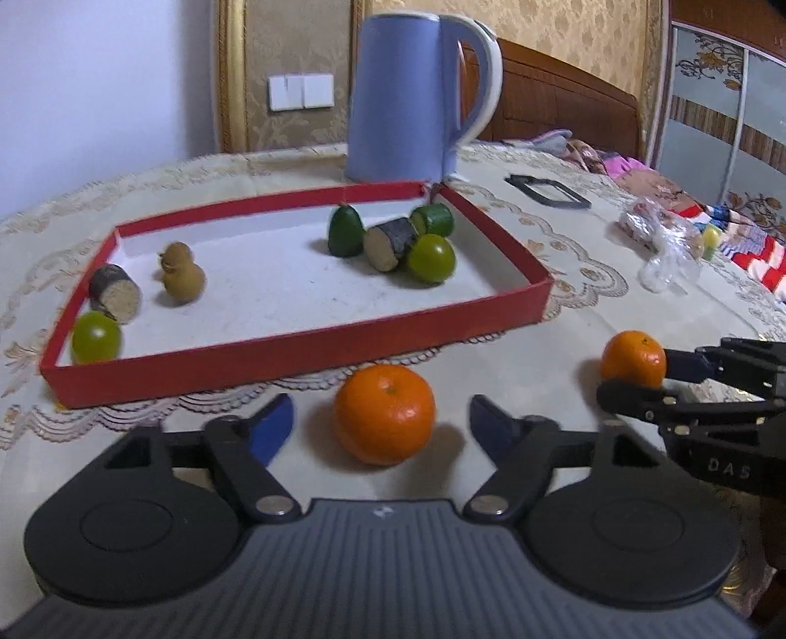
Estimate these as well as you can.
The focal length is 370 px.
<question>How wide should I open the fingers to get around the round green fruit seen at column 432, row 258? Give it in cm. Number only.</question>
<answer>3.4</answer>
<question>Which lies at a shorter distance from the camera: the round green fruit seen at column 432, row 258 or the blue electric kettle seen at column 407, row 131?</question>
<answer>round green fruit</answer>
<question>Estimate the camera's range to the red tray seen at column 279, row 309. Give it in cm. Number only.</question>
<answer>23.1</answer>
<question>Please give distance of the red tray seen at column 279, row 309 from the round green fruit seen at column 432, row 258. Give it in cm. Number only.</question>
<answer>10.8</answer>
